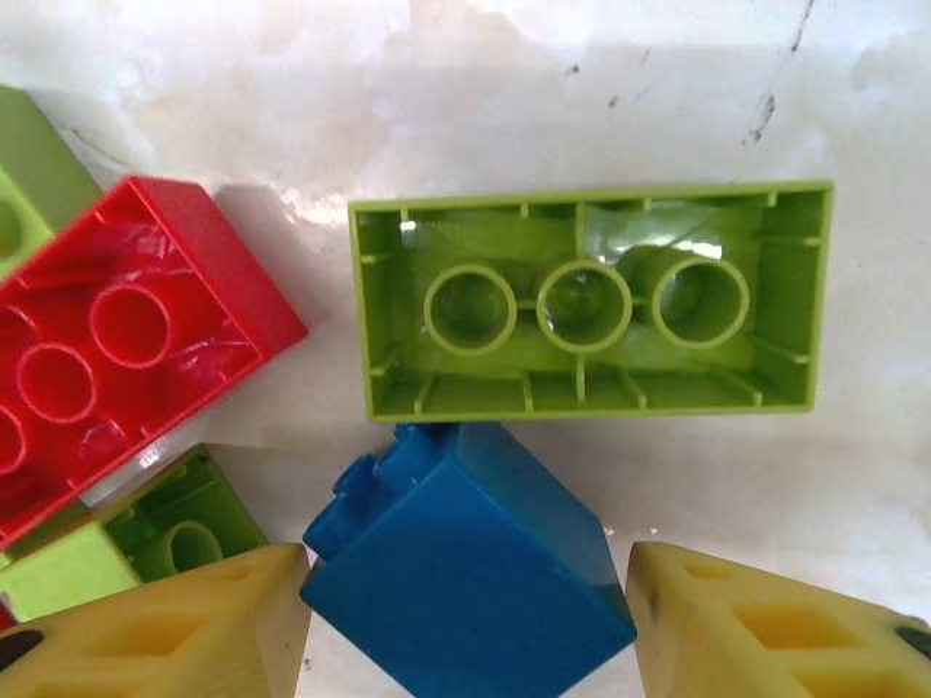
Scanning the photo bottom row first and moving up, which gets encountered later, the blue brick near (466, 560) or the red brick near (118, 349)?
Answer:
the red brick
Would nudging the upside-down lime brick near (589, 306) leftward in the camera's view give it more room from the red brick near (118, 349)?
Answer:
no
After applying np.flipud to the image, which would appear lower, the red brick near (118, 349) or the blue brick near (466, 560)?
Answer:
the red brick
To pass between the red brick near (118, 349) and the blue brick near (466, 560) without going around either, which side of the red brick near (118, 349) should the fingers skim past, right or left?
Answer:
right
